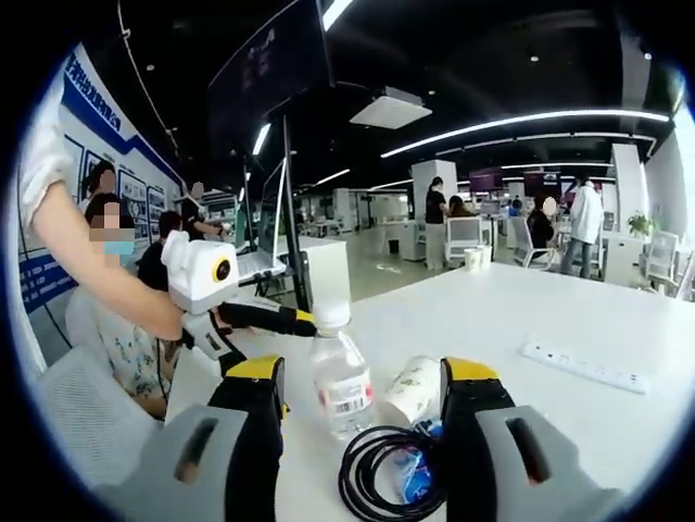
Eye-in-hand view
**Compute the depth of the point at (368, 221) in camera coordinates. I need it in cm.**
516 cm

**Compute the depth of the point at (507, 324) in camera coordinates. I need it in cm.**
41 cm

**How much distance separates the camera from the point at (422, 113) in cm?**
263 cm

**If I'm looking through this camera, how far away is the point at (341, 175) in cm?**
493 cm

**Estimate the real-world distance between the point at (386, 312) and the point at (368, 221). I need it in cm.**
472 cm

**Is the camera closer to the point at (343, 193) than to the point at (386, 312)? True or false?**
False

